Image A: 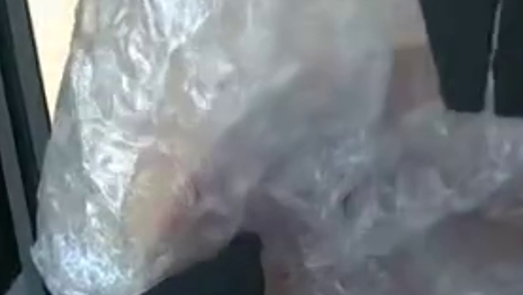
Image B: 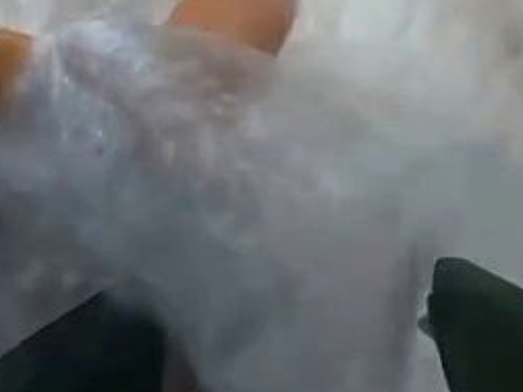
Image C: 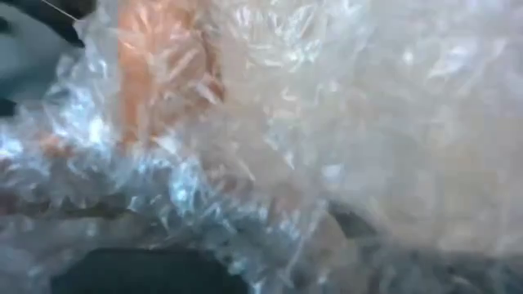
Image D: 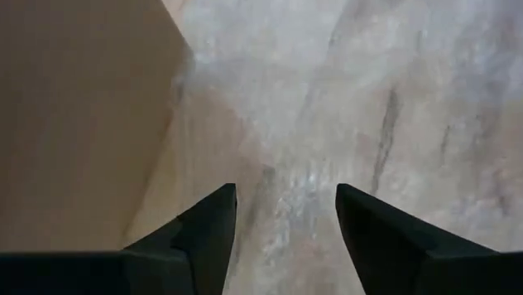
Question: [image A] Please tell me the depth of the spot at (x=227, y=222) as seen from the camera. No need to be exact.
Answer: Approximately 100 millimetres

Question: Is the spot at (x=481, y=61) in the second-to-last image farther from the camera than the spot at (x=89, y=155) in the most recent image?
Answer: Yes

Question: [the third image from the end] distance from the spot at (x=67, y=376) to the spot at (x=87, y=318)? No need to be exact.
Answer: Approximately 15 millimetres

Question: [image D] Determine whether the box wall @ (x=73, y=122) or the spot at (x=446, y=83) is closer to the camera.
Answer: The box wall @ (x=73, y=122)

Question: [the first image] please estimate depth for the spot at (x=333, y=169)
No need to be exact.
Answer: Approximately 96 millimetres

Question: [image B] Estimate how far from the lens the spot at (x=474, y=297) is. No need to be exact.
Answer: Approximately 92 millimetres

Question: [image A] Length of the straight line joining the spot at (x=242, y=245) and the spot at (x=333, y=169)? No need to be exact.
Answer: Approximately 19 millimetres

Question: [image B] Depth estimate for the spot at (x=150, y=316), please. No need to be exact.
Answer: Approximately 89 millimetres

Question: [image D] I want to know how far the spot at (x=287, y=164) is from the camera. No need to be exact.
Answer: Approximately 205 millimetres

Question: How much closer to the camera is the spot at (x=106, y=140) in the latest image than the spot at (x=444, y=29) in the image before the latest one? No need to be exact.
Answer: 55 millimetres

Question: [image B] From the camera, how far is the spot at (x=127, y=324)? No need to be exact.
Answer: Approximately 80 millimetres

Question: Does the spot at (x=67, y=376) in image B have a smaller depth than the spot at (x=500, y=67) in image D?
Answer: Yes

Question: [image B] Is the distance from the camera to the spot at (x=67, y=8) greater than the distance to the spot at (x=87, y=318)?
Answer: Yes

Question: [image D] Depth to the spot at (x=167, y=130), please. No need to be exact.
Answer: Approximately 215 millimetres

